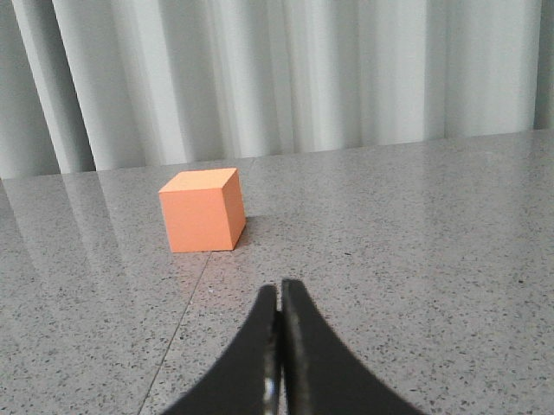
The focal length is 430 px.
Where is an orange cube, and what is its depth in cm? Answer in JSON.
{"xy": [202, 207], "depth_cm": 38.5}
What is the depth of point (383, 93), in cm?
68.3
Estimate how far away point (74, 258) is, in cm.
41.9
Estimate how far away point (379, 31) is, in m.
0.651
